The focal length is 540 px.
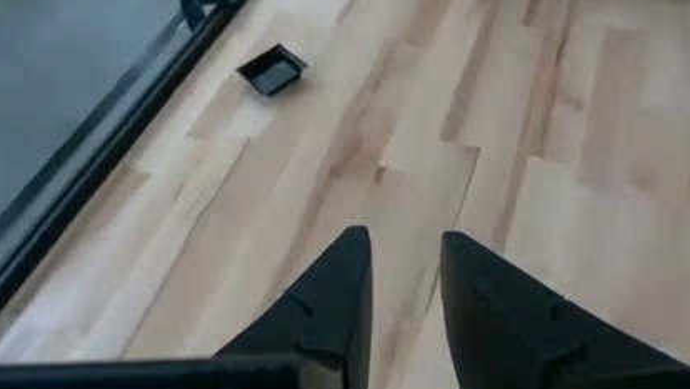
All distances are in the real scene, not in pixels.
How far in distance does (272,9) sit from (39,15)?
232.9cm

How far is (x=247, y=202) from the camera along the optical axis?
517 millimetres

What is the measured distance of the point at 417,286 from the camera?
43.7 centimetres

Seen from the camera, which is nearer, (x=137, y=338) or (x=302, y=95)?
(x=137, y=338)

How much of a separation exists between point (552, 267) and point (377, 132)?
211 millimetres

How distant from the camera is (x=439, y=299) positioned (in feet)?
1.401

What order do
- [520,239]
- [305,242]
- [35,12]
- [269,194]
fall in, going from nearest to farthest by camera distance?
[520,239] < [305,242] < [269,194] < [35,12]

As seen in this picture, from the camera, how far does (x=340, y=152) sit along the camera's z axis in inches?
20.95

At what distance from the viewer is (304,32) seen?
0.652 m

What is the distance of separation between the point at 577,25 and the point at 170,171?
463 millimetres

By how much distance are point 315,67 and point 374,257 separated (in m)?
0.256

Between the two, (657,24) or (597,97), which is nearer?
(597,97)

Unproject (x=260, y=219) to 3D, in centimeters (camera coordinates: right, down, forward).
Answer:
(-7.7, 2.2, 50.3)

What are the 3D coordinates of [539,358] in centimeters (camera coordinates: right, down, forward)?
(2.2, 1.9, 6.2)

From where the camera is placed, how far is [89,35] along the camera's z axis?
7.641 ft

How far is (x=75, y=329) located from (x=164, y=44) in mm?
1938

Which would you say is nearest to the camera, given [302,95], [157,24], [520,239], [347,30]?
[520,239]

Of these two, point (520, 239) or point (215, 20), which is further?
point (215, 20)

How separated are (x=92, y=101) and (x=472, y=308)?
87.99 inches

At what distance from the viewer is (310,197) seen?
1.661 ft

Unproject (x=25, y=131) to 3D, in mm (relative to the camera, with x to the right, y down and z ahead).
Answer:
(-1193, -239, 2030)

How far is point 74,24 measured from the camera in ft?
7.891

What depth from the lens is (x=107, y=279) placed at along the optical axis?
0.496 m
